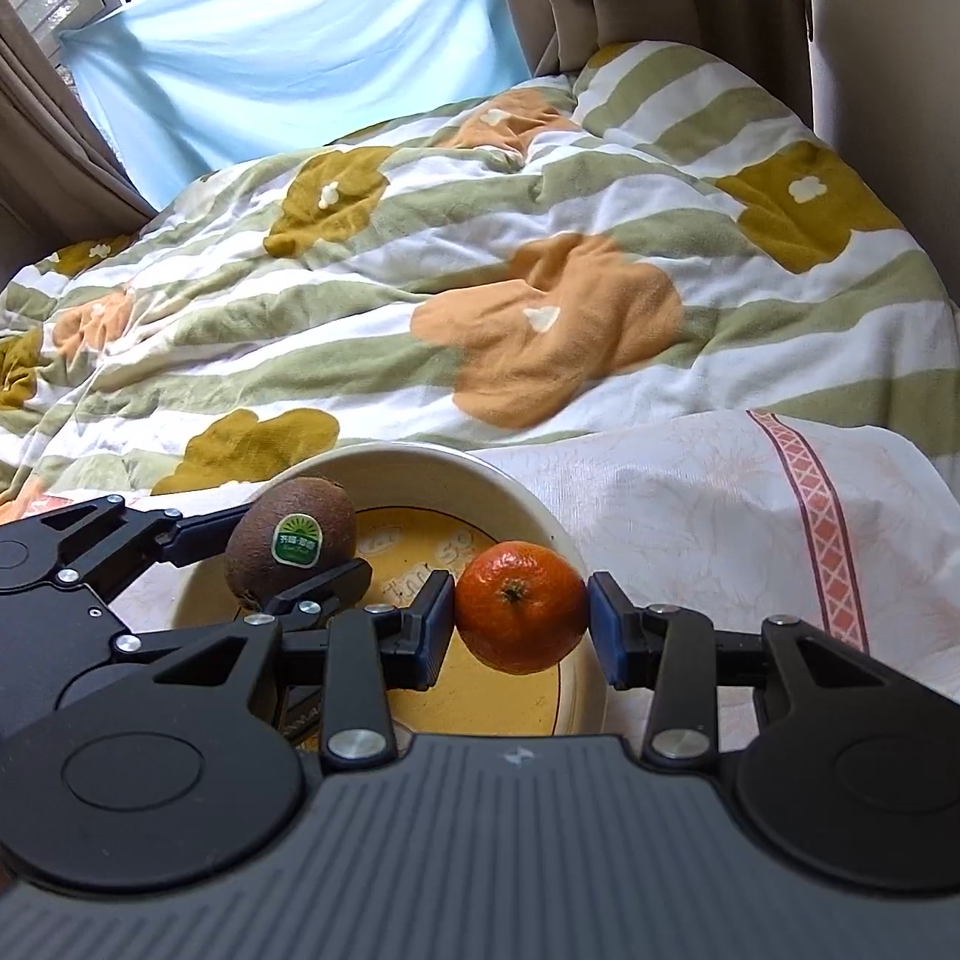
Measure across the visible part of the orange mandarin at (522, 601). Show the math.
Real size: about 3.3 cm
Endpoints: (522, 540), (522, 675)
Size in pixels = 675 - 540 = 135 px
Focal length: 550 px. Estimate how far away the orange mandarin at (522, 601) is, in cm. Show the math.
Depth = focal length * real size / size in pixels = 550 * 3.3 / 135 = 13.4 cm
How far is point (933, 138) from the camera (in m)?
0.547
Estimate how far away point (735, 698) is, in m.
0.163
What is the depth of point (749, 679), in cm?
8.7
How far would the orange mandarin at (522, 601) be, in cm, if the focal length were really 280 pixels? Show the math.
Depth = focal length * real size / size in pixels = 280 * 3.3 / 135 = 6.8 cm
